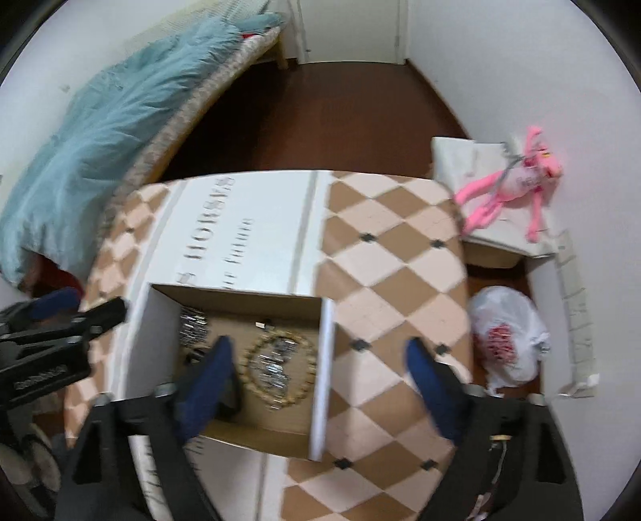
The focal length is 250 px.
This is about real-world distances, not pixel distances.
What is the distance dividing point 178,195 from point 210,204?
0.271 ft

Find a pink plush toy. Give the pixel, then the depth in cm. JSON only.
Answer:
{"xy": [517, 188], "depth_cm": 50.1}

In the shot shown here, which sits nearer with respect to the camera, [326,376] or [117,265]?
[326,376]

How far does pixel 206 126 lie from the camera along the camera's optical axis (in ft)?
4.075

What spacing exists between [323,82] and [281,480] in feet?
6.359

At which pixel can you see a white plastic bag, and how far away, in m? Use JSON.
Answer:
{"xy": [504, 336], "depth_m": 0.447}

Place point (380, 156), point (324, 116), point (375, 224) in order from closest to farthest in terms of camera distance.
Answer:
point (375, 224) < point (380, 156) < point (324, 116)

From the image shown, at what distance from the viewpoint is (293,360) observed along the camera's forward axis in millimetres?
226

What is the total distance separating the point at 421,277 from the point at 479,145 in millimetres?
742

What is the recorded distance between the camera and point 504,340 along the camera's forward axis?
440mm

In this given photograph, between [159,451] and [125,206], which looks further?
[125,206]

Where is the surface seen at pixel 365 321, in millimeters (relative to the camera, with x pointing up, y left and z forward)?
(-48, -46, 238)

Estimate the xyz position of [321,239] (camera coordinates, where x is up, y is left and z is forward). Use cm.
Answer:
(3.8, -0.3, 28.2)

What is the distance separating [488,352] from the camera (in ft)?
1.591

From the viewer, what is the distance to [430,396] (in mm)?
82

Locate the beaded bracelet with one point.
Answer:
(280,367)

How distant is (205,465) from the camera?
0.182 metres

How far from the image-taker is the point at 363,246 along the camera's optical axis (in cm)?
27.3

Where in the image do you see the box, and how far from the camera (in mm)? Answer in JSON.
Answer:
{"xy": [324, 372], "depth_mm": 155}

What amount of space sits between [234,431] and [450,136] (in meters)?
1.420

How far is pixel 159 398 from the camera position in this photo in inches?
2.55
